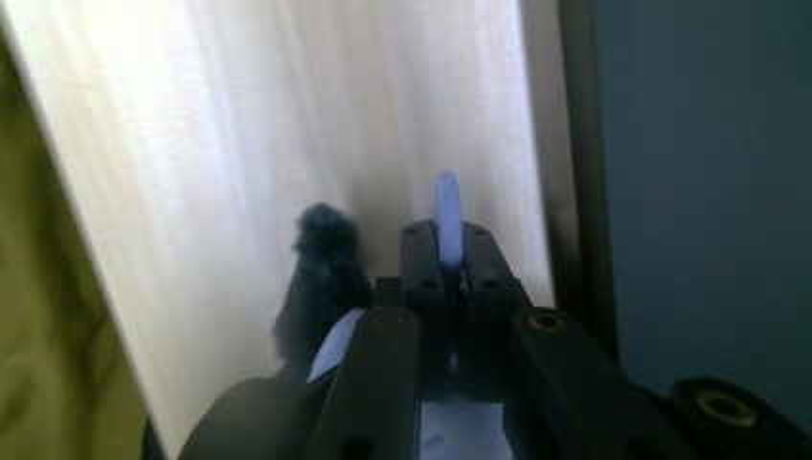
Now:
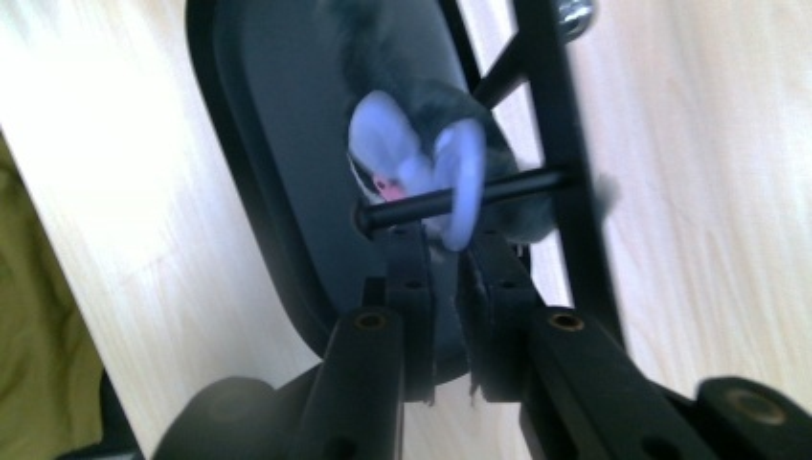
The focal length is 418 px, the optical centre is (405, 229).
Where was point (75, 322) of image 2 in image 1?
[105, 340]
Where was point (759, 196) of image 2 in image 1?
out of view
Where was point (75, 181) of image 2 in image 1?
[139, 102]
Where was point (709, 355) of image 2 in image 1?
out of view
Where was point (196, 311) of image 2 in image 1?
hidden
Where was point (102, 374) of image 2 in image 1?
[148, 417]
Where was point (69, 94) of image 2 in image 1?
out of view
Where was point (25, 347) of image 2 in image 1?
[28, 374]
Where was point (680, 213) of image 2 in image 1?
out of view
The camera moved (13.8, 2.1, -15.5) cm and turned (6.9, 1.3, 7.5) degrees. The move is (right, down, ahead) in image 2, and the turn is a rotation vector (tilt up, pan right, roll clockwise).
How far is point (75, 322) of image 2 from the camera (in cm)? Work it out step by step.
Match in image 1: (105, 340)
Lens distortion: small
Without the rotation = (105, 340) rotated by (-6.9, -1.3, -7.5) degrees = (97, 440)
Parallax in y = 440 - 322 = 118 px
Pixels from centre = 440 - 229 = 211 px
Depth = (focal length · move down - pixels from centre · move ahead) / parallax = (418 · 2.1 - 211 · (-15.5)) / 118 = (877.8 - (-3270.5)) / 118 = 4148.3 / 118 = 35.2 cm
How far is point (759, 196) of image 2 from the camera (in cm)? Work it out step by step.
Match in image 1: out of view, so can't triangulate
Depth ≈ 25.8 cm
